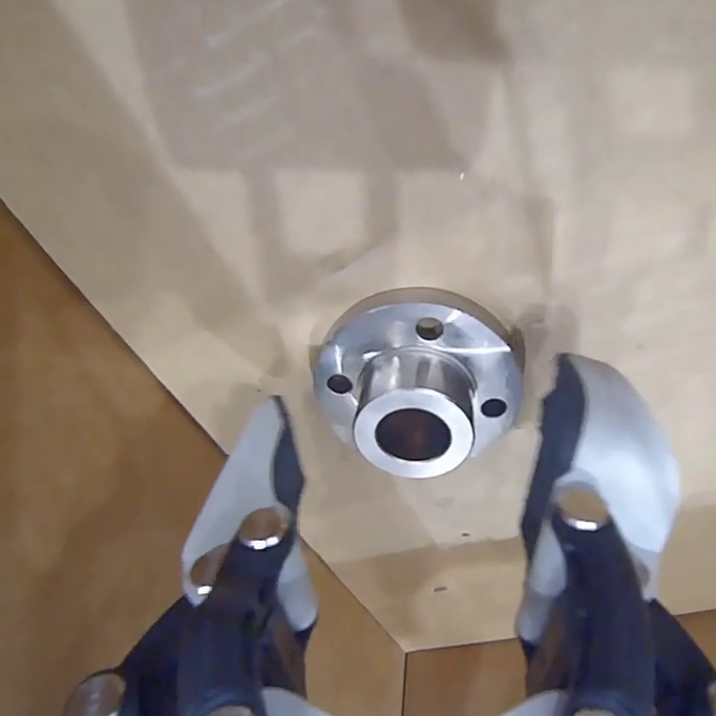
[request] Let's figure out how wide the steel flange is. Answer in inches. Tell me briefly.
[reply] Probably around 2.0 inches.
